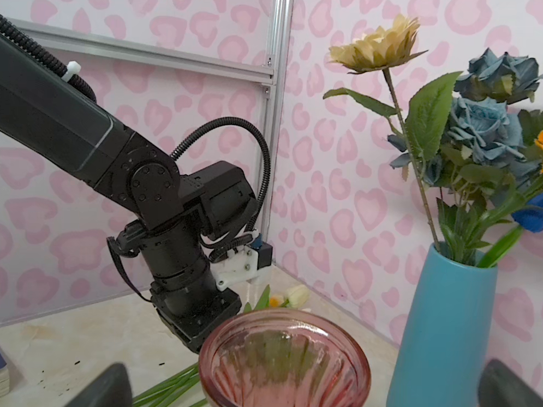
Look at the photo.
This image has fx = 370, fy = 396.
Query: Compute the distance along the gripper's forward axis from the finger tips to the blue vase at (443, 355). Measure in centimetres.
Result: 20.5
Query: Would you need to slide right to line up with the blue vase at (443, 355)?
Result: Yes
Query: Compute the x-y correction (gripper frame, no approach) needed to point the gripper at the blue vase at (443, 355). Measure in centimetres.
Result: right by 15.3, then down by 25.1
